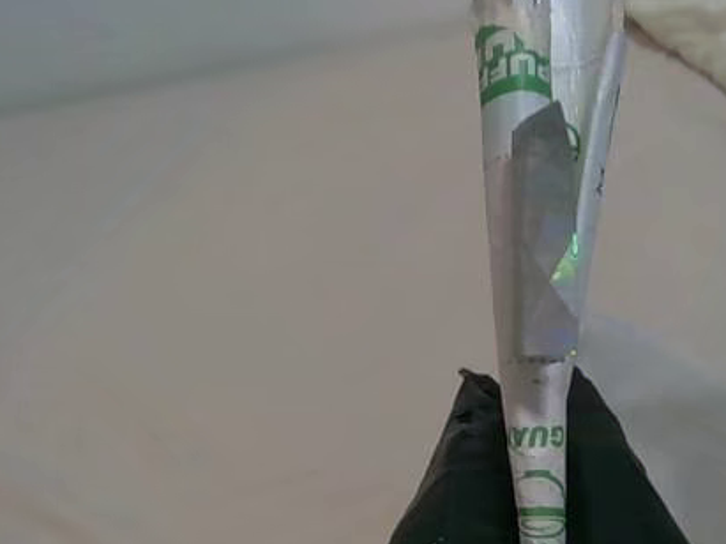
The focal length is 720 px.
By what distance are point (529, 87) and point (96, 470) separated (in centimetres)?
39.5

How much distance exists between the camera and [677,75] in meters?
0.649

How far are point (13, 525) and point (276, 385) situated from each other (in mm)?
154

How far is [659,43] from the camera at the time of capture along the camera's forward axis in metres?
0.698

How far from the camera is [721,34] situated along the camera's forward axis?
0.620 meters

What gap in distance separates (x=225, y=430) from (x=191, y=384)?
4.8 centimetres

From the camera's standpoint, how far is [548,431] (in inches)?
2.69

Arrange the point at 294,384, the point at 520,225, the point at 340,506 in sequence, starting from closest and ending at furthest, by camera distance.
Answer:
the point at 520,225
the point at 340,506
the point at 294,384

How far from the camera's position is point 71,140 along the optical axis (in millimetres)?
836

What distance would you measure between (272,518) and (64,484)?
12.5 cm

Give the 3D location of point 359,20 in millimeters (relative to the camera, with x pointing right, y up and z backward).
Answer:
(-2, 293, -878)

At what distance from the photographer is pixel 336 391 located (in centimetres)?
42.7

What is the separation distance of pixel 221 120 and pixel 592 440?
0.769 metres

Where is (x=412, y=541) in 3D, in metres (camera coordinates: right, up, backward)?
(0.005, -0.026, -0.068)

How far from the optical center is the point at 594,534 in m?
0.062

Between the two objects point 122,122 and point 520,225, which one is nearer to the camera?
point 520,225

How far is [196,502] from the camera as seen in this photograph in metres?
0.384

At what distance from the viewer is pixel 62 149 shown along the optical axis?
32.60 inches

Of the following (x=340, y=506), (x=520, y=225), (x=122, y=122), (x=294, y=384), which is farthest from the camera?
(x=122, y=122)

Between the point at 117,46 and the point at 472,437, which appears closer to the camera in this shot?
the point at 472,437

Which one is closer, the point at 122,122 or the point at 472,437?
the point at 472,437

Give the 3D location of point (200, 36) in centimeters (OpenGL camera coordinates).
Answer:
(-18.5, 27.0, -88.3)

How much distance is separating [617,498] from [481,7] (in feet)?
0.187
